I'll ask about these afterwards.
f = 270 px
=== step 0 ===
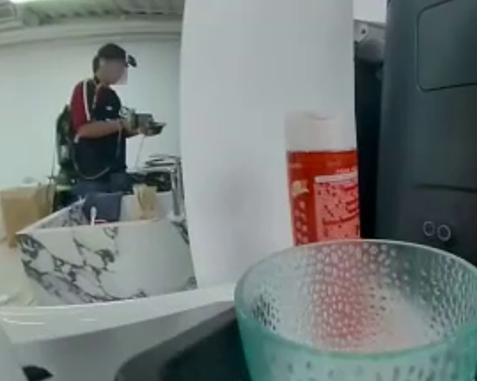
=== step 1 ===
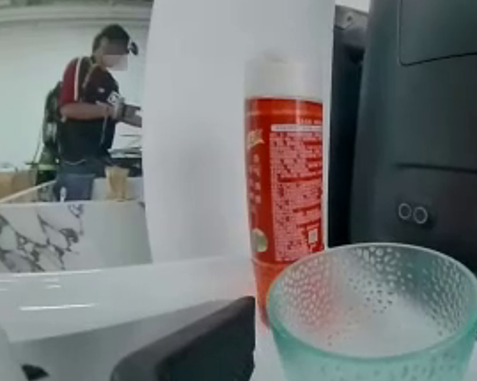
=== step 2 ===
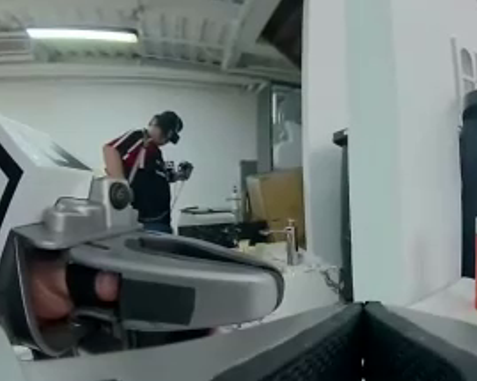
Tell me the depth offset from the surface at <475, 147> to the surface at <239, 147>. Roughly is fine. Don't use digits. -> three hundred forty-six centimetres
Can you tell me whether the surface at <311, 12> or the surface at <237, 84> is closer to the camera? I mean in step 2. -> the surface at <311, 12>
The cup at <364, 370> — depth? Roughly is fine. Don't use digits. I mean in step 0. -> five centimetres
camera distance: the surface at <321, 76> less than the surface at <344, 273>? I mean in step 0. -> no
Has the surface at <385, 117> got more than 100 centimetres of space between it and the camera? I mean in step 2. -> no
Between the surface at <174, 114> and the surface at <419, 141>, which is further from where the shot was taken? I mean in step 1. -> the surface at <174, 114>
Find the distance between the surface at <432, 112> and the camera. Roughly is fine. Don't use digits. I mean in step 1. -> twenty-four centimetres
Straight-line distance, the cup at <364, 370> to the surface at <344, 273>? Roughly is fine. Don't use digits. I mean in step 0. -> five centimetres
